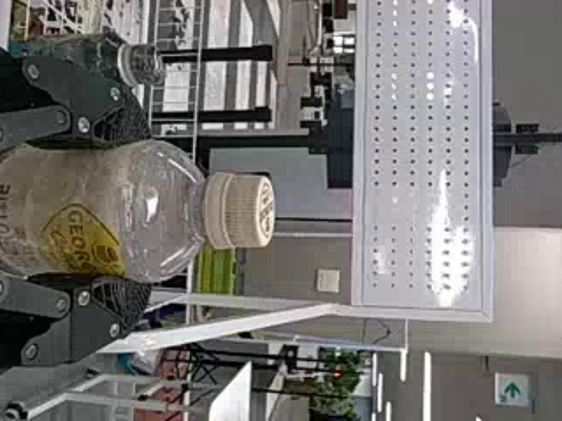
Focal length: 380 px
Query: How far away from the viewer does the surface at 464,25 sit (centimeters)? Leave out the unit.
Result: 55
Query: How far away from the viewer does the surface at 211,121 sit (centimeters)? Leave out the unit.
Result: 184
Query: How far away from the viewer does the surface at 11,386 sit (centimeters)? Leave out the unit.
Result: 152
